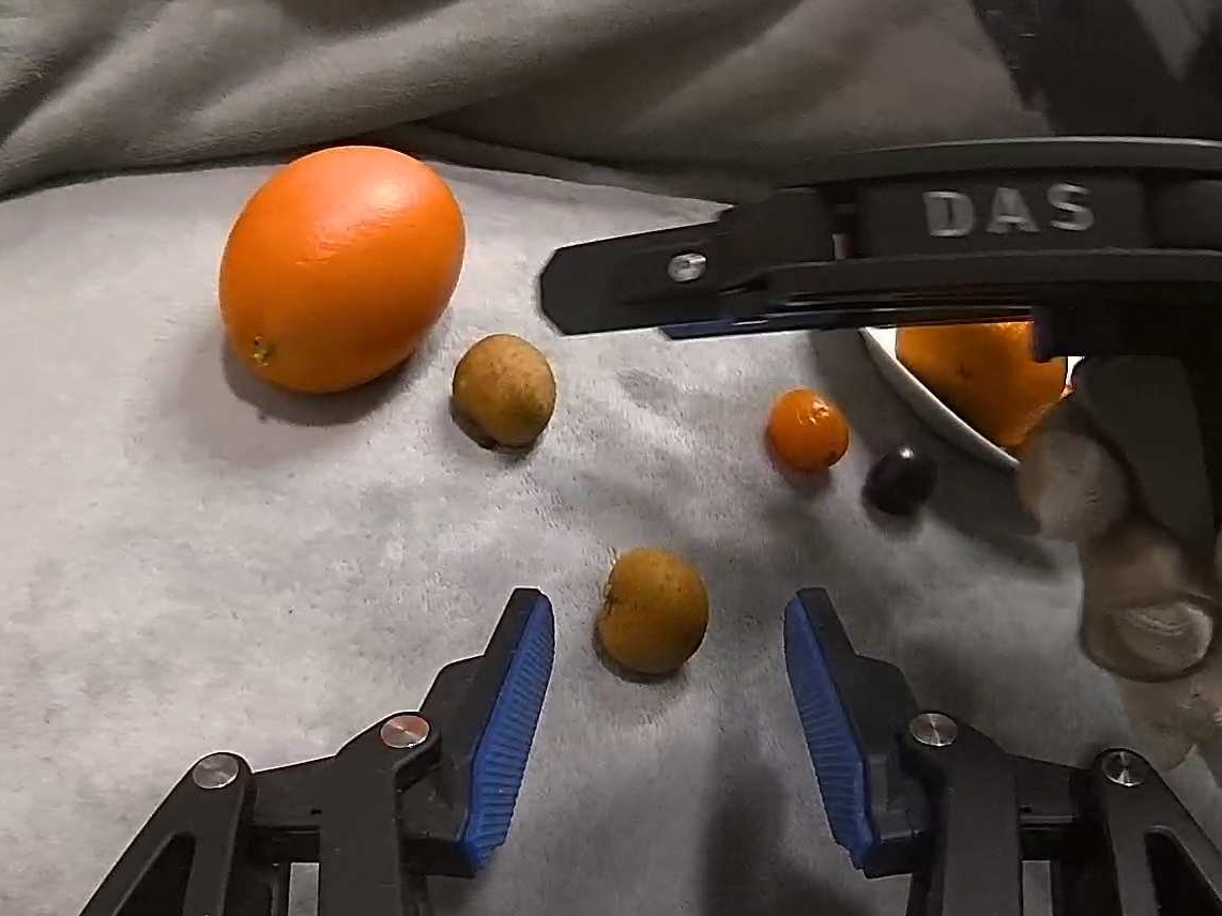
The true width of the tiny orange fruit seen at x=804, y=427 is 28 millimeters.
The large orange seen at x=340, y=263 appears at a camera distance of 136 millimeters.
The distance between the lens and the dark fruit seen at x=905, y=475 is 205 millimeters.
